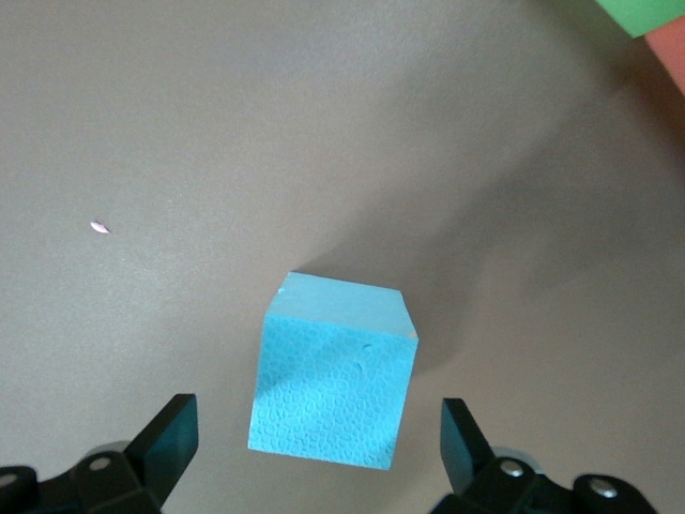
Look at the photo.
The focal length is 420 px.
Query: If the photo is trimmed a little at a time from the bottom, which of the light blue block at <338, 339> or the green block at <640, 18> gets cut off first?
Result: the light blue block
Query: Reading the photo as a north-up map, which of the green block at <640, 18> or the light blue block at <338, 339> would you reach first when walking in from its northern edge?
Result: the green block
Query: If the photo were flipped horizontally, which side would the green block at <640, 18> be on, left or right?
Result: left
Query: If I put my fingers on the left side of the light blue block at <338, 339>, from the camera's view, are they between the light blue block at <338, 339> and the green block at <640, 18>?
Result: no
